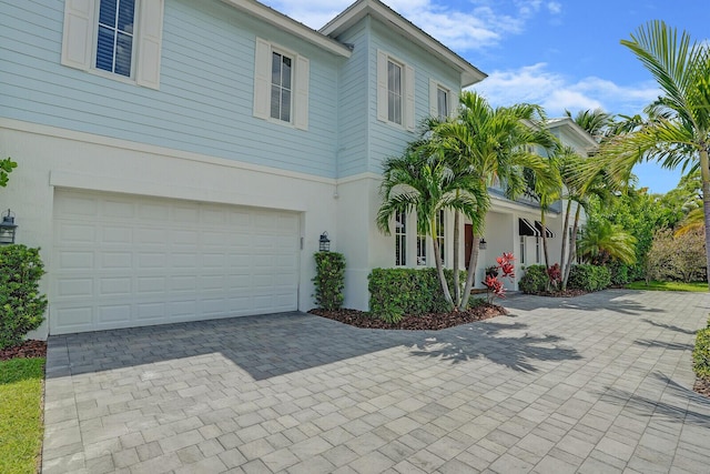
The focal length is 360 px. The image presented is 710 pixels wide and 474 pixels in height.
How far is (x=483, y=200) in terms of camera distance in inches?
321

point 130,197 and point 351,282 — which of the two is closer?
point 130,197

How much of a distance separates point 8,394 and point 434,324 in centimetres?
677

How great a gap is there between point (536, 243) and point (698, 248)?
802cm

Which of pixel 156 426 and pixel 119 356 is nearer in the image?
pixel 156 426

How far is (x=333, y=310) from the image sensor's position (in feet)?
30.0

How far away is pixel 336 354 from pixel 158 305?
13.7 feet

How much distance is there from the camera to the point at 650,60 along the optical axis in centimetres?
574

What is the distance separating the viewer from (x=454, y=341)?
6.64 metres

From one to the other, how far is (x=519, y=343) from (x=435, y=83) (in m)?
8.05

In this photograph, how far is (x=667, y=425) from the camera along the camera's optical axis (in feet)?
11.6

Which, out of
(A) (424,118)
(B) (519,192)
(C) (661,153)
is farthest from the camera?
(A) (424,118)

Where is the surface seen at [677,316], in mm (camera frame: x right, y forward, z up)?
(8573, 9469, -2125)

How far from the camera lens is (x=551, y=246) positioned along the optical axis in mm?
18031

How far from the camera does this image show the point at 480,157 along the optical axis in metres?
8.38

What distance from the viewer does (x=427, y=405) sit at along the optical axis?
3918mm

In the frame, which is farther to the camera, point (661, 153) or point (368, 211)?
point (368, 211)

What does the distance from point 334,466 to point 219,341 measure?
4220 mm

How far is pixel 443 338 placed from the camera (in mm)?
6863

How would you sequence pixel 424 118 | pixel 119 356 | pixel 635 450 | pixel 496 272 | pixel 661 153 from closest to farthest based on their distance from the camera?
pixel 635 450
pixel 119 356
pixel 661 153
pixel 424 118
pixel 496 272

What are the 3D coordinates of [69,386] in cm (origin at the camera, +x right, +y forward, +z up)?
(-337, 420, -177)

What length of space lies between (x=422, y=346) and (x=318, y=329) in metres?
2.27

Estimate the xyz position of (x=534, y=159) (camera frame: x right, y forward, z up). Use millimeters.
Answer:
(4483, 8906, 1943)
